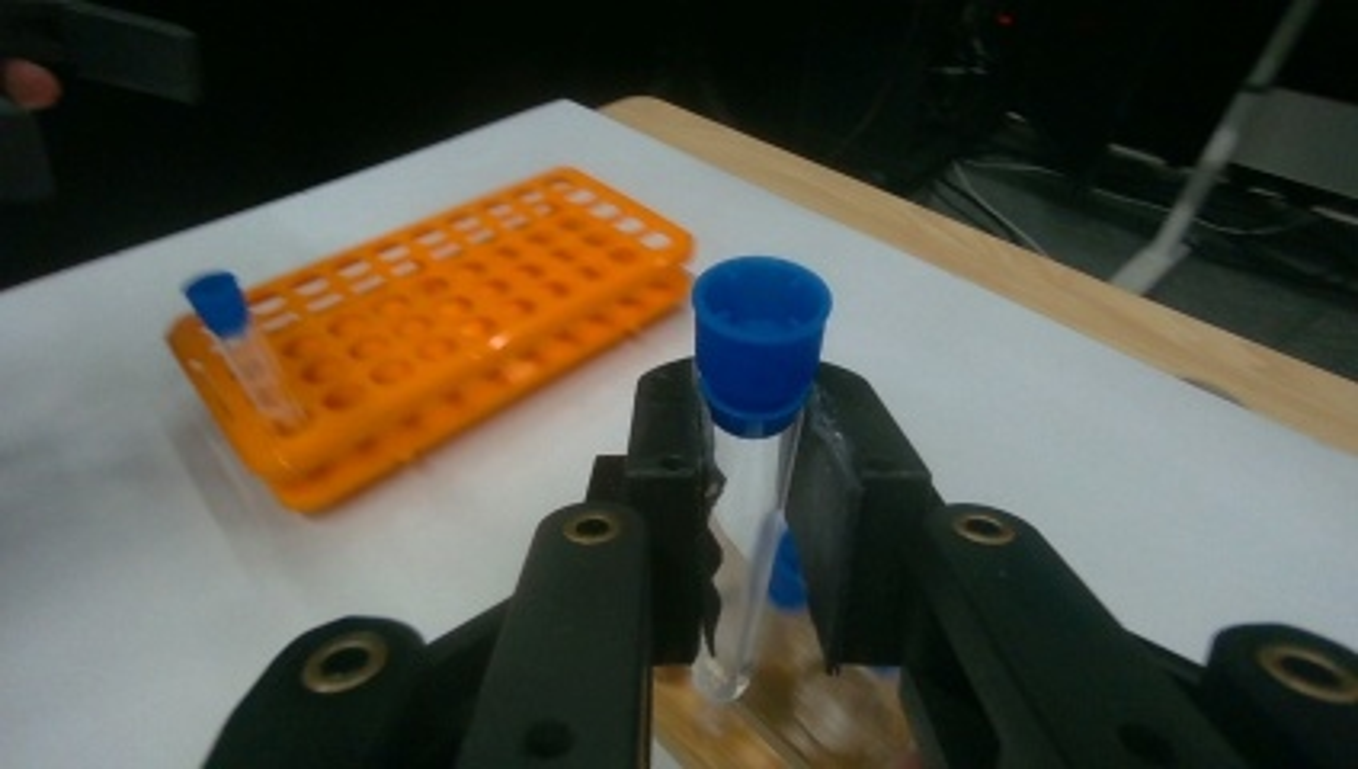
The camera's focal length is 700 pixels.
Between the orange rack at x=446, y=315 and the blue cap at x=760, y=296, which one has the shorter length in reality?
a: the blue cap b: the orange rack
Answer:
a
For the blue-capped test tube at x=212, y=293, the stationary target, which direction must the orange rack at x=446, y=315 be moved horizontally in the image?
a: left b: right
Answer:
a
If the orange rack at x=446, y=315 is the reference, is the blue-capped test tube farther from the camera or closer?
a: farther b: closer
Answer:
b
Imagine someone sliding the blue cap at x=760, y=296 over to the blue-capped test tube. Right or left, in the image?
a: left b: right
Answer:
a
